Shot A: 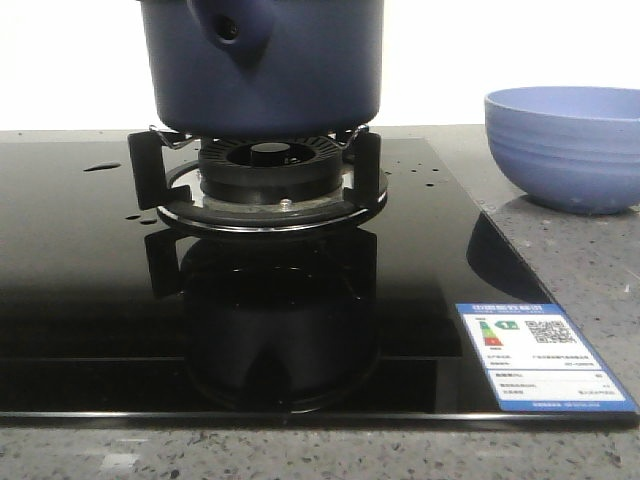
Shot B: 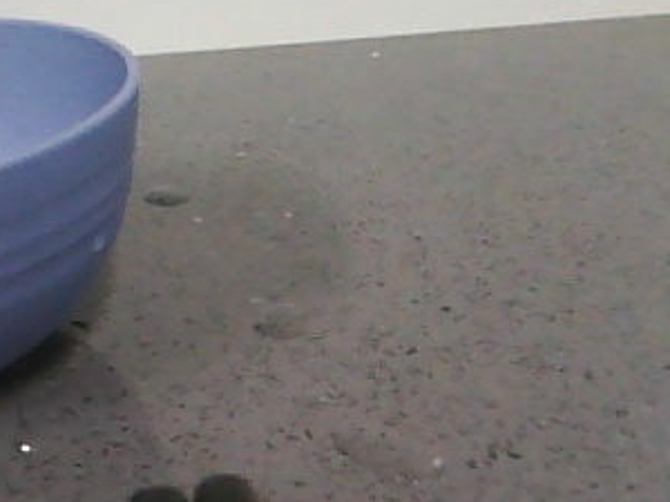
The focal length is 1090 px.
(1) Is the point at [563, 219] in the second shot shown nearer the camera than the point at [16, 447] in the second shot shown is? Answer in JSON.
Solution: {"value": false}
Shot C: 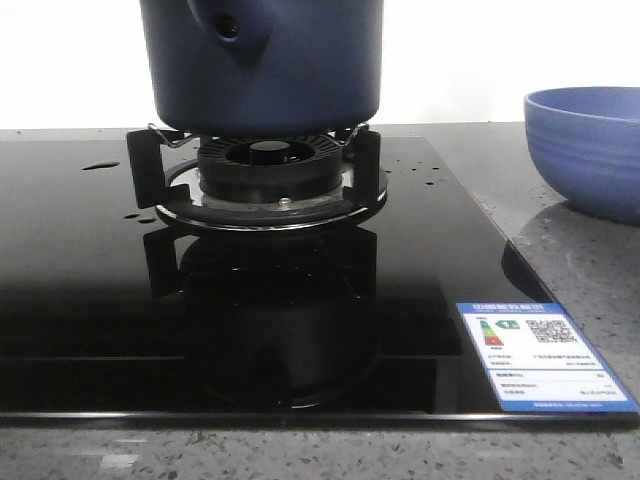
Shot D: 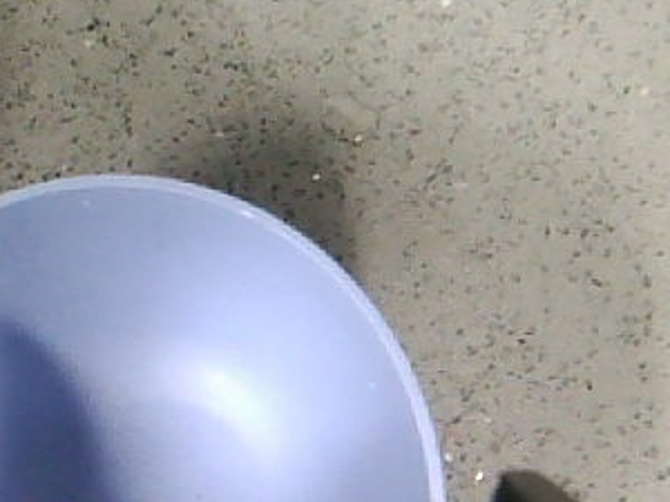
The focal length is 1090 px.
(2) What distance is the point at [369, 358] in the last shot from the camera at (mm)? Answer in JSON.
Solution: {"value_mm": 242}
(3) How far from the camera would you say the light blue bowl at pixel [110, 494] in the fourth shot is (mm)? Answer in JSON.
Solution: {"value_mm": 294}
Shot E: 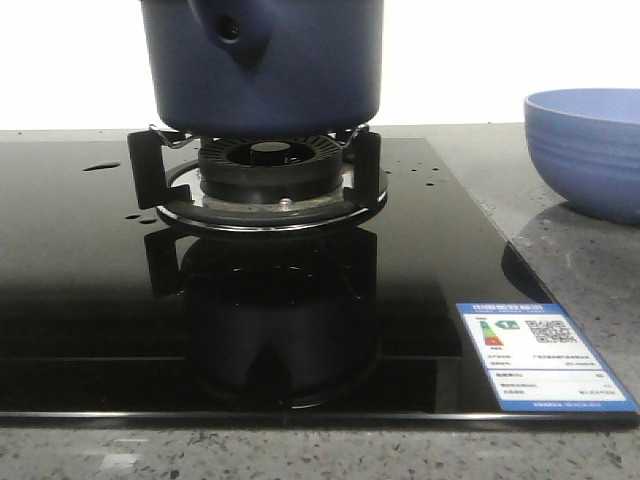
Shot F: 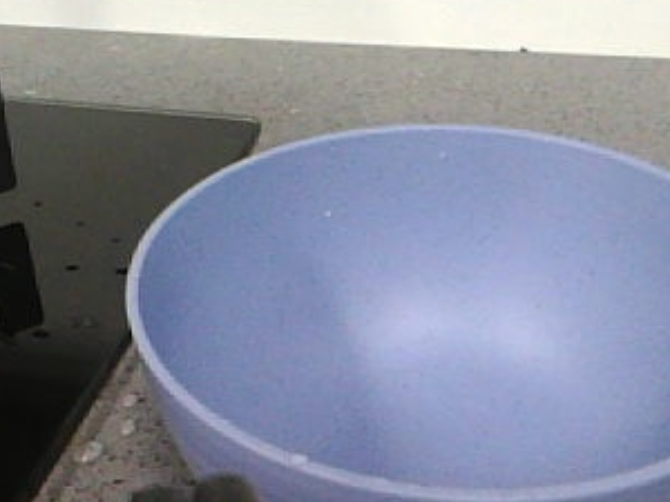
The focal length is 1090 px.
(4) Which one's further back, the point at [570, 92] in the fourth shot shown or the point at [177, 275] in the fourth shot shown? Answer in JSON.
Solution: {"value": "point at [570, 92] in the fourth shot shown"}
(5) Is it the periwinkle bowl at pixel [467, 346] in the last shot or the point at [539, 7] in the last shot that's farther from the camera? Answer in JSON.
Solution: {"value": "point at [539, 7] in the last shot"}
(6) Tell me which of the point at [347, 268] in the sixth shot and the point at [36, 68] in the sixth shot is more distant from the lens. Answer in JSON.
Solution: {"value": "point at [36, 68] in the sixth shot"}
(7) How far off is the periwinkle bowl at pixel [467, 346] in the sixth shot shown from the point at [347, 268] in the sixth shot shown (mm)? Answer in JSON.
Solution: {"value_mm": 42}
